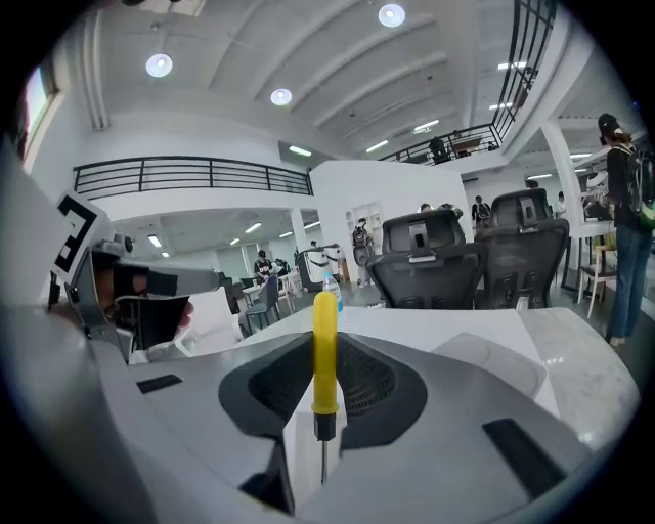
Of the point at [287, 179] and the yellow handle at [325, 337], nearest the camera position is the yellow handle at [325, 337].
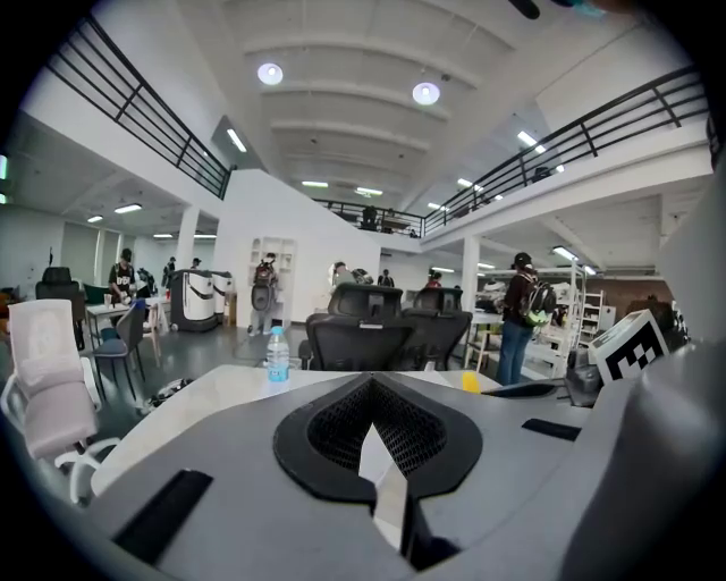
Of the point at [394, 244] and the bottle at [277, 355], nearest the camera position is the bottle at [277, 355].
